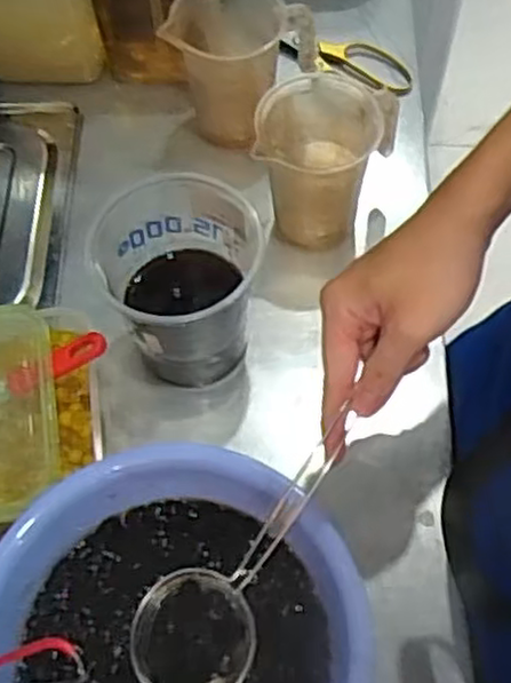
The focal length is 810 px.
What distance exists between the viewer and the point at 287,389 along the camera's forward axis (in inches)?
25.56

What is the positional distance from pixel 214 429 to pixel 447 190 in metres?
0.270

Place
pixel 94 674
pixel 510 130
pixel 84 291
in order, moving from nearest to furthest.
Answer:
1. pixel 510 130
2. pixel 94 674
3. pixel 84 291

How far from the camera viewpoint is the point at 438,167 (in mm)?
1603

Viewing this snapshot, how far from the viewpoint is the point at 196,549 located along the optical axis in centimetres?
53.4

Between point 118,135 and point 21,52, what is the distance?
118 mm

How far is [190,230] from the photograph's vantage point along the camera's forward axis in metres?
0.586

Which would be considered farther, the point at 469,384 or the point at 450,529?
the point at 469,384

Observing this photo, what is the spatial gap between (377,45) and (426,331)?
0.449 metres

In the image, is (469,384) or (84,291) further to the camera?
(84,291)

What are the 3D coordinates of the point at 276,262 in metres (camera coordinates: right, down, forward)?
(0.017, -0.064, 0.645)

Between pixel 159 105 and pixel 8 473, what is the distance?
0.376 m

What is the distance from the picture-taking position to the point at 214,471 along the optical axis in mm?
518

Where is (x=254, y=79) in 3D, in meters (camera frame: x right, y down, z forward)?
(-0.001, -0.210, 0.625)

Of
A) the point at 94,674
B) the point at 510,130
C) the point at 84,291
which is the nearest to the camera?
the point at 510,130

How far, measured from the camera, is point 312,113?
623mm

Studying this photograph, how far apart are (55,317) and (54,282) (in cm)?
7.2

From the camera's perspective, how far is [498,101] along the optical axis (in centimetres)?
167.2

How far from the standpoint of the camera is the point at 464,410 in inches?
21.11

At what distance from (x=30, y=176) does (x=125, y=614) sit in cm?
38.4

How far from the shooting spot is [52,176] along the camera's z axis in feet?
2.328

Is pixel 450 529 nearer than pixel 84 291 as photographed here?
Yes

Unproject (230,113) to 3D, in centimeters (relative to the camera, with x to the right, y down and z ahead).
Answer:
(-2.2, -19.6, 67.6)
